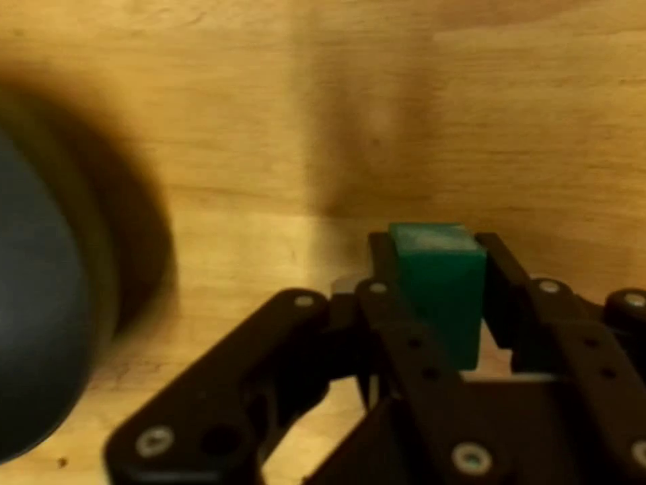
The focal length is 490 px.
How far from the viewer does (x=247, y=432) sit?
83 millimetres

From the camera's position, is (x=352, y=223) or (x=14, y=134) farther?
(x=352, y=223)

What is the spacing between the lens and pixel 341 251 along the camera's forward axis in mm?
223

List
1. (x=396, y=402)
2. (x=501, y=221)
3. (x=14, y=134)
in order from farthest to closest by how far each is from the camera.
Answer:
1. (x=501, y=221)
2. (x=14, y=134)
3. (x=396, y=402)

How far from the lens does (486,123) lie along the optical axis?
19.8 cm

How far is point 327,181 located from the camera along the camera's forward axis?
21.5 cm

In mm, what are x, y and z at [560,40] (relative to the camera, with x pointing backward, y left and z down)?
(-186, -92, -78)

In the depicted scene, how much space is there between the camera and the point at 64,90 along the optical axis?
222 millimetres

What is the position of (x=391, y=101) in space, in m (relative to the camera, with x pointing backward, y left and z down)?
(-0.202, -0.028, -0.058)

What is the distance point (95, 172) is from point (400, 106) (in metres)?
0.139

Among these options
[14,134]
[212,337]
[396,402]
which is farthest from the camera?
[212,337]

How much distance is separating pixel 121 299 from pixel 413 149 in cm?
15.7

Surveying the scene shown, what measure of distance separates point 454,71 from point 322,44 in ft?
0.177

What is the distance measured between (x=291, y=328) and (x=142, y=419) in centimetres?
3.5

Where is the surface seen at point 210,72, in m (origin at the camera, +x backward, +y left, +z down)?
(-0.210, 0.047, -0.071)

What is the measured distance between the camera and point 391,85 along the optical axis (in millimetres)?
200

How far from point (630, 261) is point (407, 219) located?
9.6 cm

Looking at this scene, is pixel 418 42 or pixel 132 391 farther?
pixel 132 391

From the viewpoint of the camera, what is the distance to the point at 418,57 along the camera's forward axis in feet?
0.641

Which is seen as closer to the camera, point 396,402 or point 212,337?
point 396,402

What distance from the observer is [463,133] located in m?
0.201

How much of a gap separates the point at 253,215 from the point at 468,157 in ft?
0.318

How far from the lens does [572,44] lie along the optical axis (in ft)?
0.609
